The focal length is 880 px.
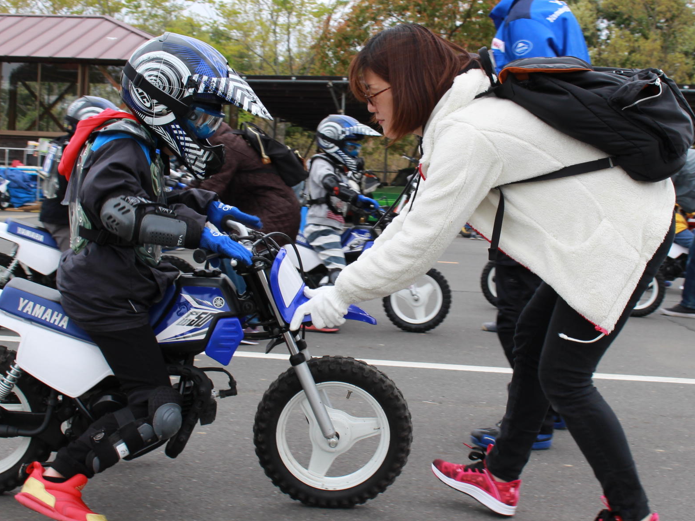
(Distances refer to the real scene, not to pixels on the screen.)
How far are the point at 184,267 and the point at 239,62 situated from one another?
32.3 m

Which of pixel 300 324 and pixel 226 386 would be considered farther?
pixel 226 386

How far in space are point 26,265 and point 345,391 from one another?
3766mm

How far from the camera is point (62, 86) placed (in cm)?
2653

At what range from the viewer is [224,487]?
375 centimetres

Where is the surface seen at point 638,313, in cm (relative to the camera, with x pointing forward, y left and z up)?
(852, -283, -52)

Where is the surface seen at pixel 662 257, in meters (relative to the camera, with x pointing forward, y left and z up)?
(3.06, -1.11, 0.01)

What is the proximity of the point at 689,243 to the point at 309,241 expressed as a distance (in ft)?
14.5

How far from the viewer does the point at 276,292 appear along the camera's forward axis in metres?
3.32

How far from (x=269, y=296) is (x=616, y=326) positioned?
4.13ft

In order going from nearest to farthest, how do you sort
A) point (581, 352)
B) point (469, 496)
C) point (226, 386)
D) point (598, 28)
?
1. point (581, 352)
2. point (469, 496)
3. point (226, 386)
4. point (598, 28)

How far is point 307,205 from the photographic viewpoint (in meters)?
7.70

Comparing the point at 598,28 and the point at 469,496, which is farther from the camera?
the point at 598,28

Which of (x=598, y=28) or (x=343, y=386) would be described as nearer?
(x=343, y=386)

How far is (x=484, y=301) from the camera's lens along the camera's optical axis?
9240 mm

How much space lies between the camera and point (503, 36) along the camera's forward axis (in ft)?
13.5

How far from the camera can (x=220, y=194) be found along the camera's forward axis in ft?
23.0

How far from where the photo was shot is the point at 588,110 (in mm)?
2829

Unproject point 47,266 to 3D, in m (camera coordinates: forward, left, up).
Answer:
(6.33, 2.11, -0.04)

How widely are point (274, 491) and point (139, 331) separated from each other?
0.98m

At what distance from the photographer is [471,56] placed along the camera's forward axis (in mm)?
3175

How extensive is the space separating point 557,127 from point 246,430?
2.42m

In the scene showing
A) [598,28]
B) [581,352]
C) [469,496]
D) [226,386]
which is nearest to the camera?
[581,352]
